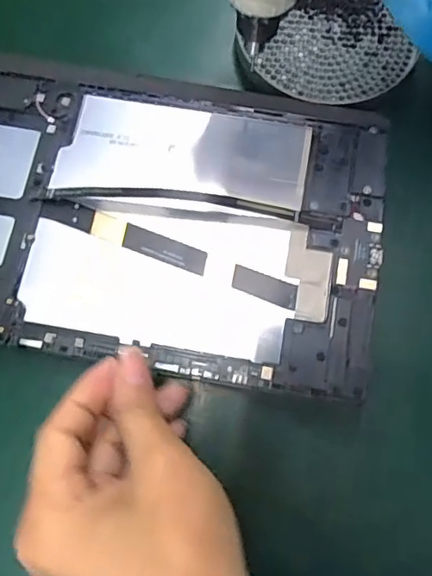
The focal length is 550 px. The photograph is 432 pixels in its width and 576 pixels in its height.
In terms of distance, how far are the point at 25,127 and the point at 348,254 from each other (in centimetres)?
19.3

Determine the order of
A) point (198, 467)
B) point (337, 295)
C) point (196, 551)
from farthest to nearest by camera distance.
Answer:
1. point (337, 295)
2. point (198, 467)
3. point (196, 551)

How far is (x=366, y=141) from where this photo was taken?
0.967 feet

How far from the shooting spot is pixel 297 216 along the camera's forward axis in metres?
0.285

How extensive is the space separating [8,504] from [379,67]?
32.4 centimetres

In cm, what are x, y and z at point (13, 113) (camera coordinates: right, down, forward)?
(-11.5, -10.0, 30.7)

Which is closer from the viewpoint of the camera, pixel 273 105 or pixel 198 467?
pixel 198 467

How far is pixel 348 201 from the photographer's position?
290 mm

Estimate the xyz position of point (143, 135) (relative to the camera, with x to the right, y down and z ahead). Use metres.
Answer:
(-0.041, -0.086, 0.303)

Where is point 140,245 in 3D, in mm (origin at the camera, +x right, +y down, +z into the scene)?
(-40, -23, 291)

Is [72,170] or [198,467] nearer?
[198,467]

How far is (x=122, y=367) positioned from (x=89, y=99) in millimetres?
158

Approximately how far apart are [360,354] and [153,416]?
0.107 metres

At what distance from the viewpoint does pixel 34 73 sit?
0.314 m

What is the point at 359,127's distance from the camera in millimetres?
298

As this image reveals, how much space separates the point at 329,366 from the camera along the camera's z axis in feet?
0.896

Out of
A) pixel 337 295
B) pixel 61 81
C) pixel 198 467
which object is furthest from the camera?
pixel 61 81

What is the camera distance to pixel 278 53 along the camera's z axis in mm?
328

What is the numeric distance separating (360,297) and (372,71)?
14.7cm

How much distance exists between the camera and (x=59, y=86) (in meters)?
0.308

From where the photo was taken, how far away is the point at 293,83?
0.325 meters

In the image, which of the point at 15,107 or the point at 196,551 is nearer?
the point at 196,551

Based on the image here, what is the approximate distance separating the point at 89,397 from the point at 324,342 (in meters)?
0.115
